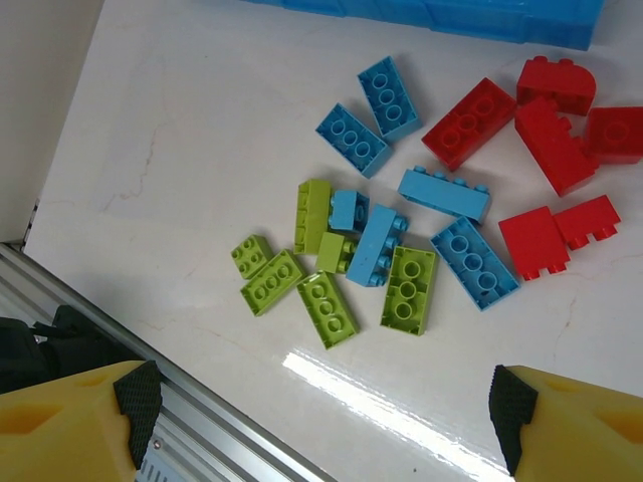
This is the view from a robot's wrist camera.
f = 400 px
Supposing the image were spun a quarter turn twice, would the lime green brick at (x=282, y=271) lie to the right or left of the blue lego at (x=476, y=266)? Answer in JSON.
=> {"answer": "right"}
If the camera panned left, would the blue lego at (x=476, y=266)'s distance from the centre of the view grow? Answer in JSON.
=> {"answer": "yes"}
